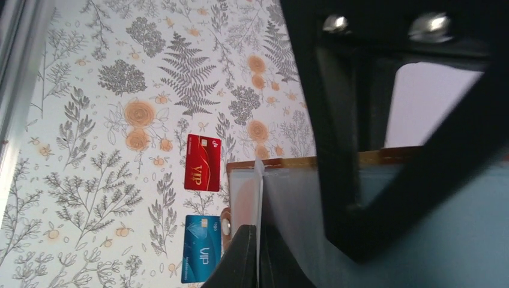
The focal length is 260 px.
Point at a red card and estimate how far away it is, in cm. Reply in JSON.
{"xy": [204, 146], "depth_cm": 40.1}
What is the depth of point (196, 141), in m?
0.40
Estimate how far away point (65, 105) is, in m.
0.32
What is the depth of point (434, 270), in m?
0.06
